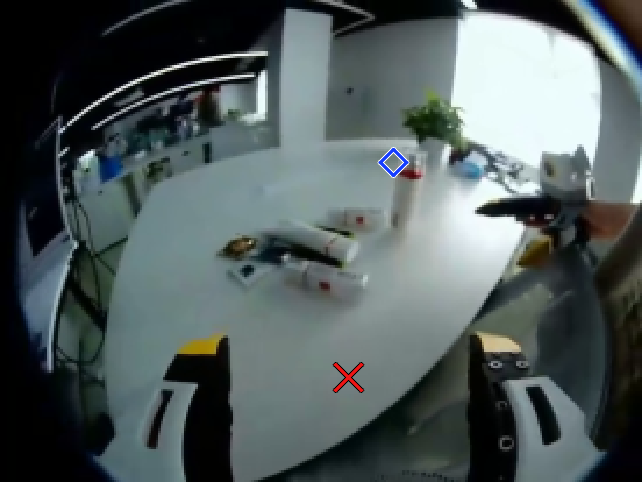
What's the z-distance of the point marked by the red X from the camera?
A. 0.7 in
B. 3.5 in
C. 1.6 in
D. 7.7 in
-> D.
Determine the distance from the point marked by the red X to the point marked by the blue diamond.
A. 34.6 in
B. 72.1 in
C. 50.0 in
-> A.
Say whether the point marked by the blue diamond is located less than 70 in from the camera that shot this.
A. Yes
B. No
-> A.
